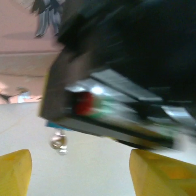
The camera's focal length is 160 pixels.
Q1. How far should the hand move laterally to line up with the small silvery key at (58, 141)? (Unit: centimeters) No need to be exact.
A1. left 2 centimeters

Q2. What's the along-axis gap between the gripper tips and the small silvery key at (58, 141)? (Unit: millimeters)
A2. 68 millimeters

